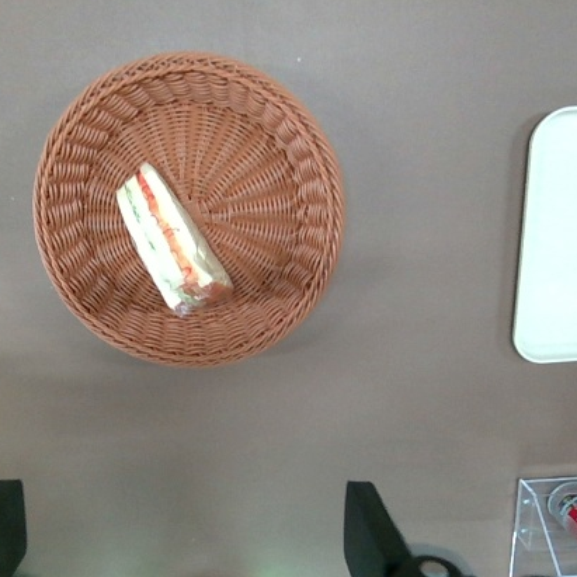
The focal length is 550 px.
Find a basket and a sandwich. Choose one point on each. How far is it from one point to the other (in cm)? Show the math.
Basket: at (268, 127), depth ≈ 51.9 cm
Sandwich: at (171, 239), depth ≈ 48.1 cm
Difference across the image ≈ 14.3 cm
Depth difference = 51.9 − 48.1 = 3.8 cm
Distance = √(difference across the image² + depth difference²) = √(14.3² + 3.8²) = 14.8 cm
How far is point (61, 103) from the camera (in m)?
0.535
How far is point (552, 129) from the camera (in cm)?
53.6
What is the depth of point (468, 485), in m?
0.649
